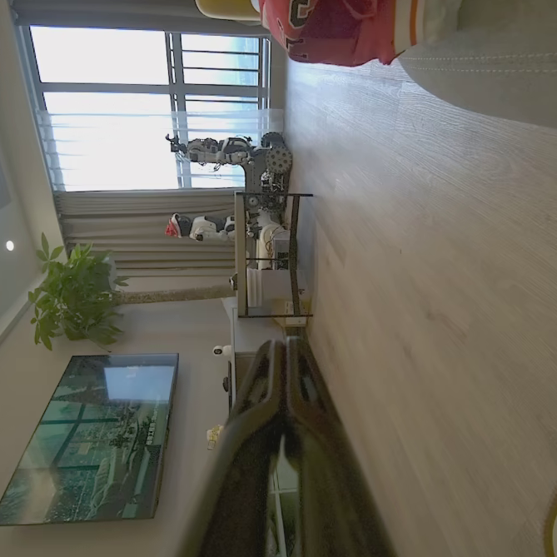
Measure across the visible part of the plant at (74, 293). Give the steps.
Actual size ~ 78.0 cm
Opposite edges: (32, 290), (119, 297)
Size in the image = sqrt((119 - 32)**2 + (297 - 290)**2) = 87 px
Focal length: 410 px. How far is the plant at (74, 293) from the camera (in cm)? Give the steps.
Distance = focal length * actual size / size in the image = 410 * 78.0 / 87 = 367.6 cm
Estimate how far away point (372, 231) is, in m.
1.483
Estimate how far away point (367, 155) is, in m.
1.511
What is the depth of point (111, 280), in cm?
377.0
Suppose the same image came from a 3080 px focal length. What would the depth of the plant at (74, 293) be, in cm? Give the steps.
Distance = focal length * actual size / size in the image = 3080 * 78.0 / 87 = 2761.4 cm
